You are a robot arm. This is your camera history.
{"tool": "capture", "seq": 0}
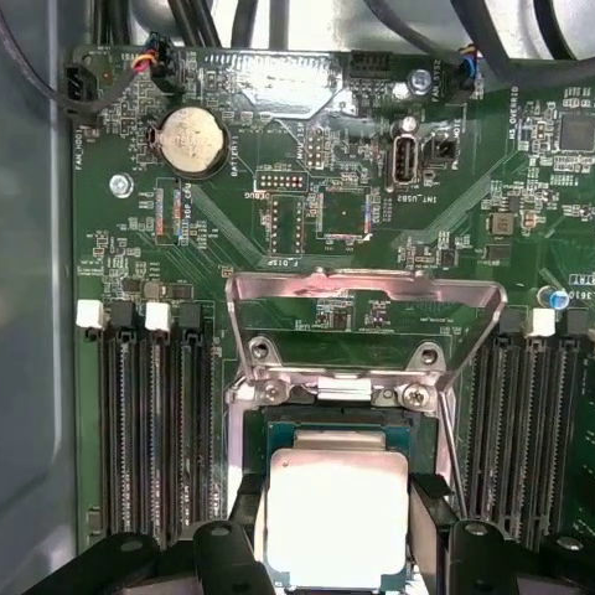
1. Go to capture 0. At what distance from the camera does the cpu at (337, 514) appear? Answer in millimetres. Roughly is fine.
151 mm
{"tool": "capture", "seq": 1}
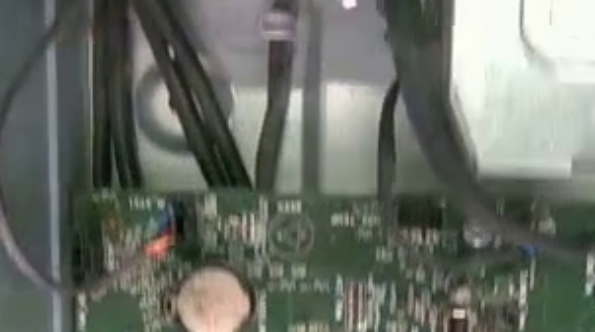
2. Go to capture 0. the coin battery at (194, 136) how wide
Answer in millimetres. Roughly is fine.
21 mm
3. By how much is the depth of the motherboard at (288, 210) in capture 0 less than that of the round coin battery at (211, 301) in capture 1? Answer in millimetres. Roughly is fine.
51 mm
